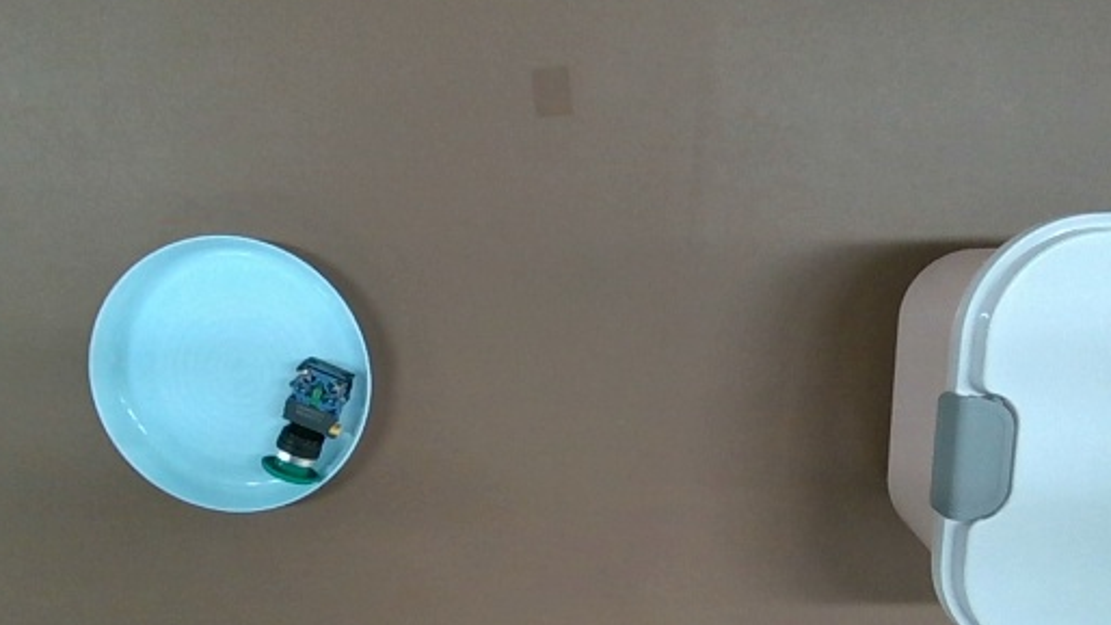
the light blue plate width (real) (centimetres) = 18.4
